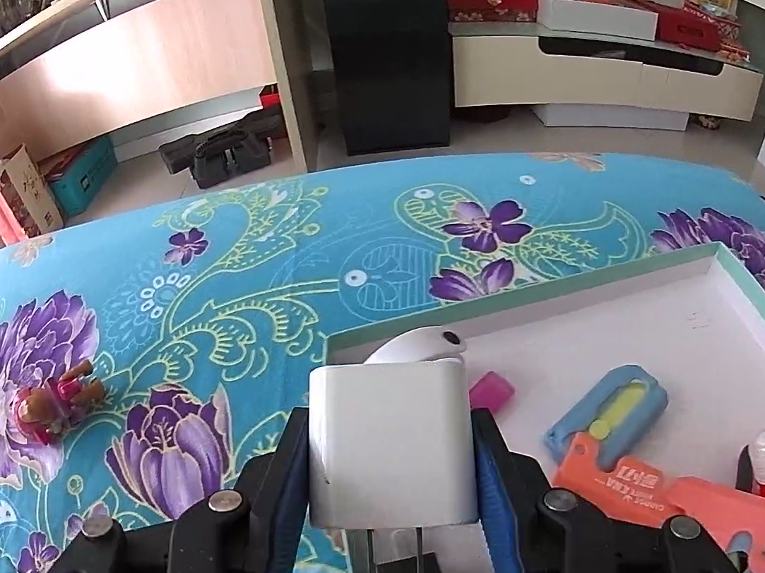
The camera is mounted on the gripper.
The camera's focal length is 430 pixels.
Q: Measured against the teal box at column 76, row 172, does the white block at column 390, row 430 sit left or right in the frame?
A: Right.
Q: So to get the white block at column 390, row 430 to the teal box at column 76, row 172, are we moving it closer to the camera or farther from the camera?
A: Farther.
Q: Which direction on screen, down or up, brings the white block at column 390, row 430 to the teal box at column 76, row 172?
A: Up.
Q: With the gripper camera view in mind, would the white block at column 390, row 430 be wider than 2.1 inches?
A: Nope.
